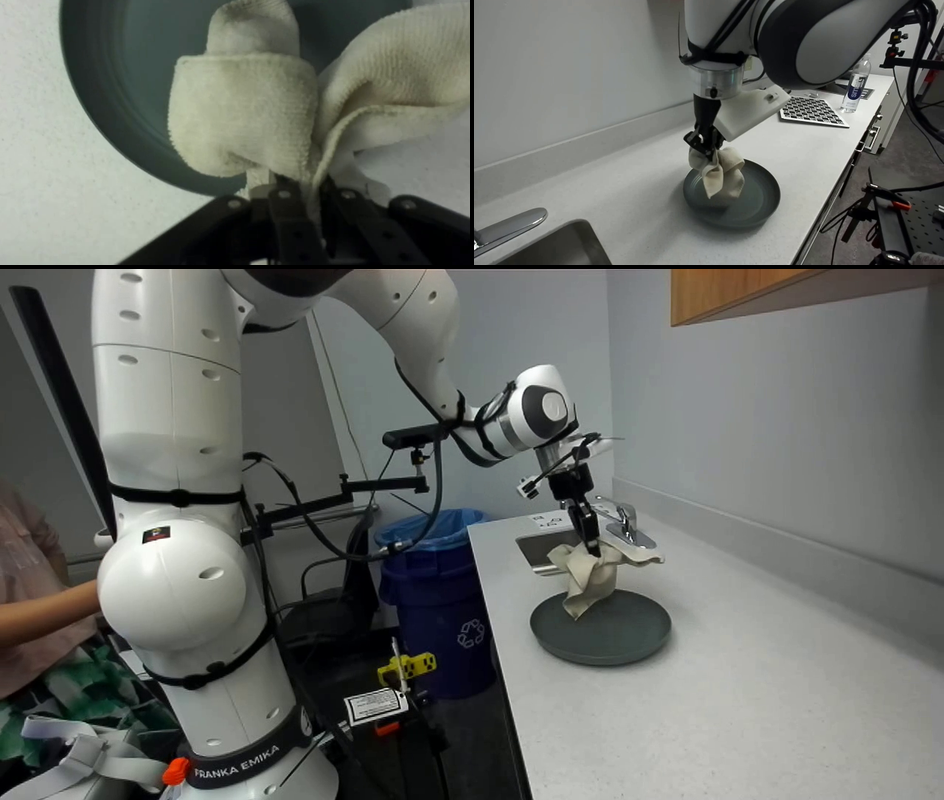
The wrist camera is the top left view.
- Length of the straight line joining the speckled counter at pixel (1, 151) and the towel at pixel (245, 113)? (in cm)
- roughly 34.3 cm
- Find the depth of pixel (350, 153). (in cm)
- roughly 15.9 cm
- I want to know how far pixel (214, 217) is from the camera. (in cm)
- roughly 11.3 cm
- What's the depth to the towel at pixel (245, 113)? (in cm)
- roughly 15.2 cm
